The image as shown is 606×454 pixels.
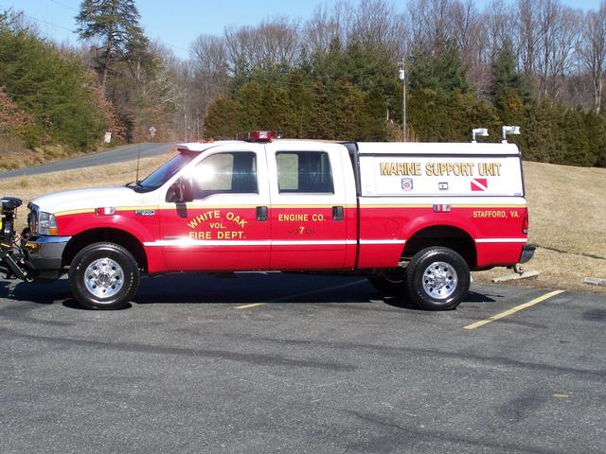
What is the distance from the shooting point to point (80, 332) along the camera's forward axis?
764cm

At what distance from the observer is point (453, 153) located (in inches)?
368

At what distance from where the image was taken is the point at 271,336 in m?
7.66

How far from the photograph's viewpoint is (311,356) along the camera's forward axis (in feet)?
22.7

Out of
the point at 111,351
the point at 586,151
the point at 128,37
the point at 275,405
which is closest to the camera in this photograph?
the point at 275,405

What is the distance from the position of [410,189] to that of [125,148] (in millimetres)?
53085

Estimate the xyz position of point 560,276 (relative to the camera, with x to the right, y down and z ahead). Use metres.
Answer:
(4.07, 0.79, 12.20)

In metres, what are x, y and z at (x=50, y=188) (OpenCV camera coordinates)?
(-8.54, -1.30, 26.09)

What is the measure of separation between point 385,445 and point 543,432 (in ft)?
3.65

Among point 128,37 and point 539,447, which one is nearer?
point 539,447

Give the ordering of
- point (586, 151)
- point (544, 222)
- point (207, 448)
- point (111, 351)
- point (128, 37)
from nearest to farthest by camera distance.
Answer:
point (207, 448) < point (111, 351) < point (544, 222) < point (586, 151) < point (128, 37)

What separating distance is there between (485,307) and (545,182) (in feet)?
82.6

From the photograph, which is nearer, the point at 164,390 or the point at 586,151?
the point at 164,390

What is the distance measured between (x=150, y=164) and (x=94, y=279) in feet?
92.7

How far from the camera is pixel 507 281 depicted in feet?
38.3

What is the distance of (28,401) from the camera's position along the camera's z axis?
5.46 m

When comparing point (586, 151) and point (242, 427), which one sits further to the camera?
point (586, 151)

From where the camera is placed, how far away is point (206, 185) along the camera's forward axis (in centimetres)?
888

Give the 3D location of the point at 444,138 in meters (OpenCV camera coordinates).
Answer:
(9.15, -5.72, 49.81)

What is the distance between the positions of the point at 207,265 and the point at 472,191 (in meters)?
3.30

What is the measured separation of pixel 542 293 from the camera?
10.7m

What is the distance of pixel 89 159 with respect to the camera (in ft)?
160

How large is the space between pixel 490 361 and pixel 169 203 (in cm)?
395
